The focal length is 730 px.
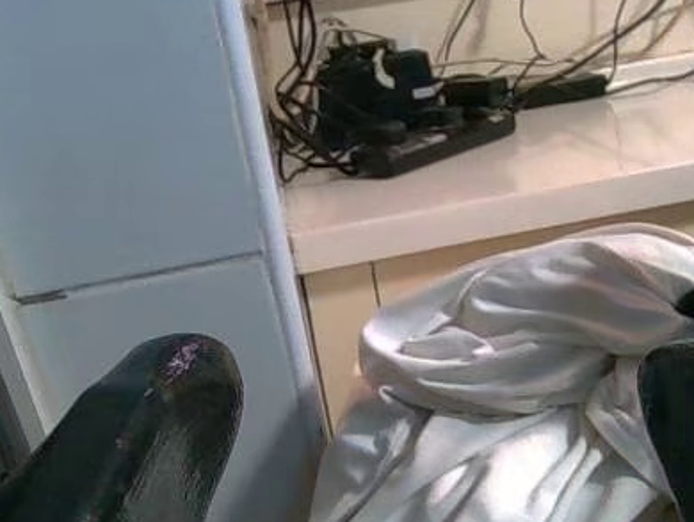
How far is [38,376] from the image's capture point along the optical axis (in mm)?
356

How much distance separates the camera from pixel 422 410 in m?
0.327

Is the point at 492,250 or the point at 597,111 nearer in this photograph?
the point at 492,250

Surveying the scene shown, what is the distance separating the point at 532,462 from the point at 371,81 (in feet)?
2.201

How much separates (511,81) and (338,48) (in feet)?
0.796

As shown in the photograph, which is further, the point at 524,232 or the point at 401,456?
the point at 524,232

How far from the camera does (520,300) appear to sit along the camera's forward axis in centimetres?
32.9

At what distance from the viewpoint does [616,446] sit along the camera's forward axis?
0.936 ft

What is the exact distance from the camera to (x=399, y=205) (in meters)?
0.627

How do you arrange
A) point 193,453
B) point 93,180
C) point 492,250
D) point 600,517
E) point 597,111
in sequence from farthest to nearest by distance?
point 597,111
point 492,250
point 93,180
point 600,517
point 193,453

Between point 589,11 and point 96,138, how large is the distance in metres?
0.879

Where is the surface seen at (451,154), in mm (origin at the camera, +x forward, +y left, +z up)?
(785, -113, 114)

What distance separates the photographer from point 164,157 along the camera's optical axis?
0.338 metres

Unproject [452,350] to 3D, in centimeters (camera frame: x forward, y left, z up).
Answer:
(33.1, -4.9, -4.2)

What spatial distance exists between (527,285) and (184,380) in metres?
0.266

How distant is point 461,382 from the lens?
31.9 centimetres

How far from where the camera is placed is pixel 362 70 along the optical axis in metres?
0.887

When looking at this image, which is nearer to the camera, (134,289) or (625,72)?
(134,289)

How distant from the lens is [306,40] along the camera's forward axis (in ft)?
3.234

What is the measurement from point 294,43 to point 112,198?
698 millimetres

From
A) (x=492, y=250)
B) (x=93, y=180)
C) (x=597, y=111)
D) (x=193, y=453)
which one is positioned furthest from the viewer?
(x=597, y=111)

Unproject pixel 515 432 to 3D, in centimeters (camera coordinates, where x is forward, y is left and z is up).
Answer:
(30.0, -7.1, -7.3)

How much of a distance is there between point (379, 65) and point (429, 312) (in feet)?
1.986
